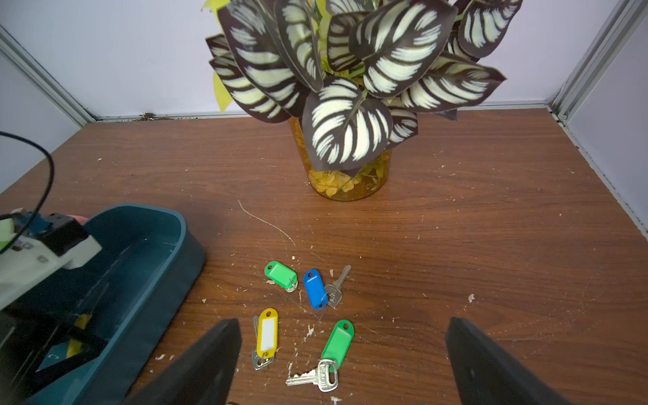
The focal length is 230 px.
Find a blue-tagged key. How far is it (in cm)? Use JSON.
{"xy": [316, 291], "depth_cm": 28.4}
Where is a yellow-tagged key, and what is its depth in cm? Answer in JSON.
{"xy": [268, 319], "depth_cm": 27.2}
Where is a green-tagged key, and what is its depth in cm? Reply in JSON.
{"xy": [277, 272], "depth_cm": 30.5}
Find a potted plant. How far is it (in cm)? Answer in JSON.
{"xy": [340, 68], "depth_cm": 15.5}
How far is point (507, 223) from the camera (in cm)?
31.6
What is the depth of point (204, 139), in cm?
55.0
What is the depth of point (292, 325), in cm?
26.8
